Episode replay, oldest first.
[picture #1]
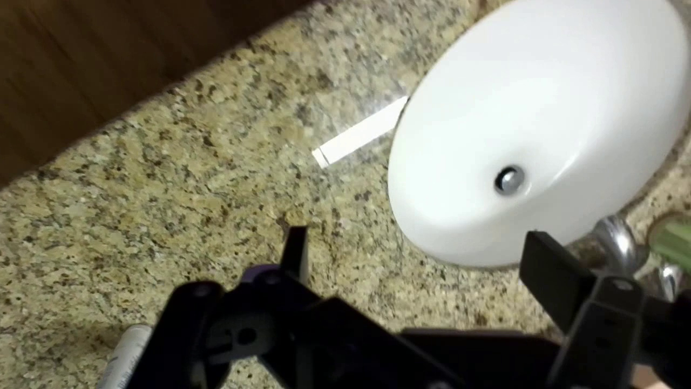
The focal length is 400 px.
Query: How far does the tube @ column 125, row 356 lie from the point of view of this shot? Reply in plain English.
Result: It's roughly 16.5 inches from the lens.
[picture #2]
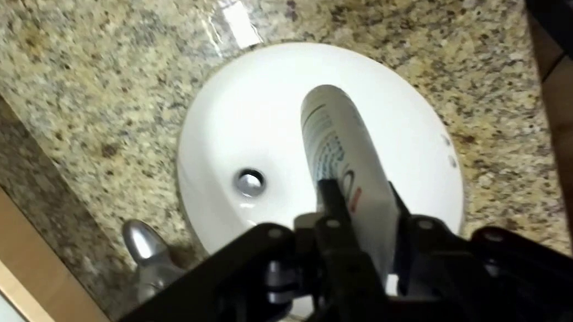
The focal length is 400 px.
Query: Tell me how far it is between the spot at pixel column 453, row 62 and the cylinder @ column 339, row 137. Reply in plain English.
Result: roughly 11.6 inches
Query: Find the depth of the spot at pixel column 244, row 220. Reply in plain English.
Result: 20.6 inches.
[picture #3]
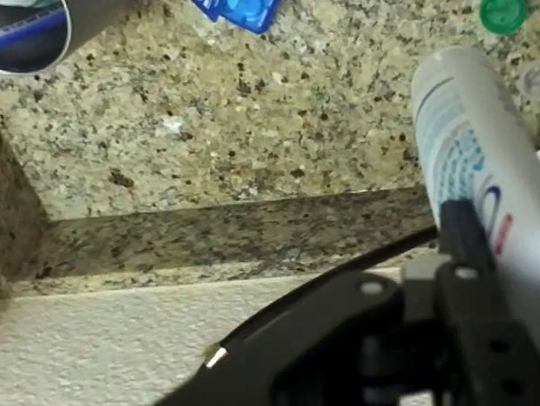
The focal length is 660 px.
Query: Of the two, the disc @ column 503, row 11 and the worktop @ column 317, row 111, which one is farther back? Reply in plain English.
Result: I think the worktop.
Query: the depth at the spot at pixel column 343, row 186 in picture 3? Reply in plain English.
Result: Looks like 21.8 inches.
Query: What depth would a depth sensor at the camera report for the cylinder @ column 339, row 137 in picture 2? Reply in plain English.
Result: Depth: 6.8 inches.
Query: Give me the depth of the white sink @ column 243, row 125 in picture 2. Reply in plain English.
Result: Estimated at 18.2 inches.
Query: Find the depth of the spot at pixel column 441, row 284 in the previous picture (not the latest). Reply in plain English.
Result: Estimated at 3.8 inches.
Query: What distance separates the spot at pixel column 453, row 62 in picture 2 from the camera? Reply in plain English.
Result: 16.3 inches from the camera.
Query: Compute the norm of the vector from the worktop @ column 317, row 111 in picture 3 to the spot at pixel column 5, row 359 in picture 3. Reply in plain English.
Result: Straight line: 12.1 inches.
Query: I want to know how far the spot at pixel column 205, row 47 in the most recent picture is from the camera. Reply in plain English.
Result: Depth: 19.9 inches.
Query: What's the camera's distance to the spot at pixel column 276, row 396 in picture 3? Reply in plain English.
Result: Estimated at 3.8 inches.
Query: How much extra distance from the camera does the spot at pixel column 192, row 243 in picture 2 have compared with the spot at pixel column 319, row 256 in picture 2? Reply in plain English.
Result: Roughly 16.5 inches farther from the camera.
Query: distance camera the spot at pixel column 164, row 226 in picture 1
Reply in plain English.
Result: 17.0 inches from the camera.
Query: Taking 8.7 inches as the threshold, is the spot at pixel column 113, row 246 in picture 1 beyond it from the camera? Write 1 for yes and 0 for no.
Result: 1
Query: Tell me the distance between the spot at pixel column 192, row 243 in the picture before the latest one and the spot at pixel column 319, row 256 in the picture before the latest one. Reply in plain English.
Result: I'd say 17.6 inches.
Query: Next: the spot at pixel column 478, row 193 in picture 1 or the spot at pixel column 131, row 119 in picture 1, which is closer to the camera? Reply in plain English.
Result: The nearer one is the spot at pixel column 131, row 119 in picture 1.
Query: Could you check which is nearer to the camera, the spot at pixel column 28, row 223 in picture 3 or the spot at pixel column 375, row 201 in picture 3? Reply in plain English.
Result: The spot at pixel column 375, row 201 in picture 3, it seems.
